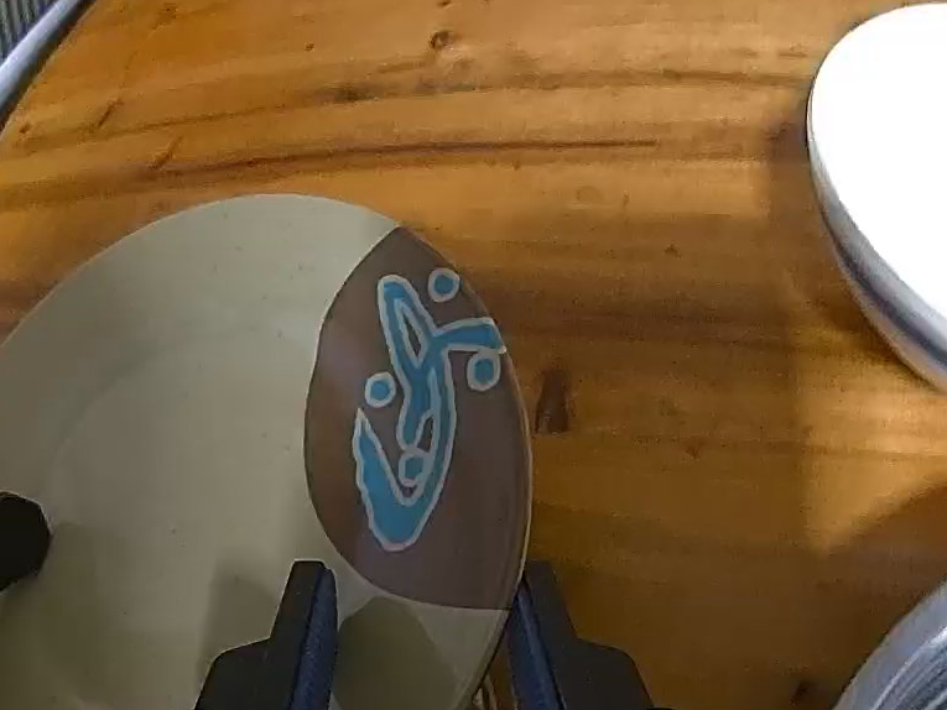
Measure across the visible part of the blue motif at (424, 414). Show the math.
True span ≈ 4.0 cm
Endpoints: (400, 549), (440, 326)
Span in the image = √((440 − 400)² + (549 − 326)²) = 227 px
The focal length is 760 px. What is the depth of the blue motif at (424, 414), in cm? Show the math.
Depth = focal length × true span / span in the image = 760 × 4.0 / 227 = 13.4 cm
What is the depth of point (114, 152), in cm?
32.1
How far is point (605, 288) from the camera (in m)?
0.204
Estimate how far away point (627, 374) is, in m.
0.191
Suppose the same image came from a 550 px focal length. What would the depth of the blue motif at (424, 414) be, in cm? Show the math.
Depth = focal length × true span / span in the image = 550 × 4.0 / 227 = 9.7 cm
